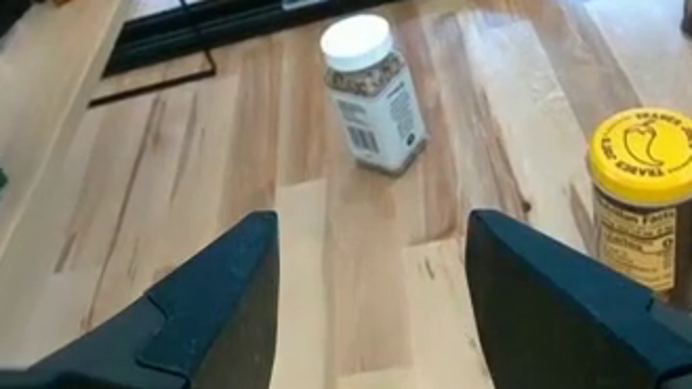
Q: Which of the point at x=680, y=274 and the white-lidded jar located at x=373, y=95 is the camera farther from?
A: That's the white-lidded jar located at x=373, y=95.
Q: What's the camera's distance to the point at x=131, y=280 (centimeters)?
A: Its depth is about 48.3 cm.
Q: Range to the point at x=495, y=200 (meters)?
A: 0.447 m, roughly.
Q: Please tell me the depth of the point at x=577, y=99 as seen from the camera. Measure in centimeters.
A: I'd say 49.4 cm.
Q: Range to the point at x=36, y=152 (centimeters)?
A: Roughly 35.3 cm from the viewpoint.
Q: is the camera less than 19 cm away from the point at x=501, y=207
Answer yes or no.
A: no
